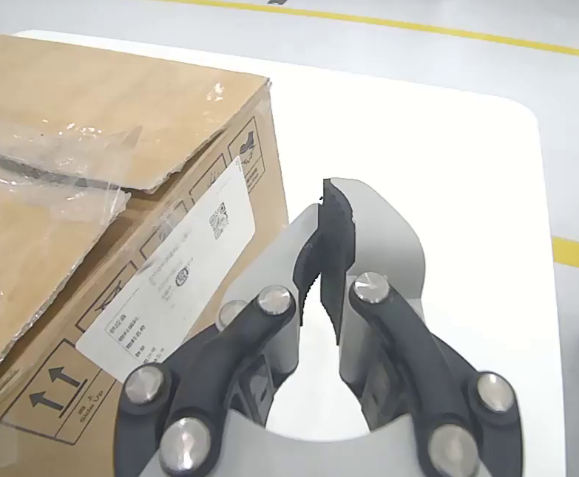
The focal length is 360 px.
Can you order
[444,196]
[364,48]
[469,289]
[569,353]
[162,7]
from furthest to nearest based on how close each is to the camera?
[162,7], [364,48], [569,353], [444,196], [469,289]

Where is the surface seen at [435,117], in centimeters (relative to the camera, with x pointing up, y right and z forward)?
(16.1, 19.1, 44.9)

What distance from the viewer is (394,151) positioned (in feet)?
1.377

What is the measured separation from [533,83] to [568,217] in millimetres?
890

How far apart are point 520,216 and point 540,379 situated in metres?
0.166

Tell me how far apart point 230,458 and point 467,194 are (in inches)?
14.90

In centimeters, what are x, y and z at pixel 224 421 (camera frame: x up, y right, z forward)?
(-3.4, -1.2, 7.0)

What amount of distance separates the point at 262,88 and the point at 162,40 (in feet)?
7.235

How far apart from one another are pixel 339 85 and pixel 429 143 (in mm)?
173

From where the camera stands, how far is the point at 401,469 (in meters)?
0.061

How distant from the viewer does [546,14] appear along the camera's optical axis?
2008mm

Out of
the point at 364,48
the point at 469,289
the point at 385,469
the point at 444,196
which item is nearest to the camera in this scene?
the point at 385,469

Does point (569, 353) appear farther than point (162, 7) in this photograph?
No

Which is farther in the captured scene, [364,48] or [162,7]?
[162,7]

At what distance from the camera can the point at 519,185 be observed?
0.373 meters

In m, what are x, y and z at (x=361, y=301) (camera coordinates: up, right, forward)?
(-0.016, 0.017, 0.088)

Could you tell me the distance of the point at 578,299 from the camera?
0.894 m

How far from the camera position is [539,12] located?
2026 millimetres

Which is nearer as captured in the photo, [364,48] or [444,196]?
[444,196]

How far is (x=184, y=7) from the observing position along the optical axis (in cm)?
229.4

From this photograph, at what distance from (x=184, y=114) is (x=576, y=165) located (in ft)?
5.031

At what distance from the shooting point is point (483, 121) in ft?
1.437

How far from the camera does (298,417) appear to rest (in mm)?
269
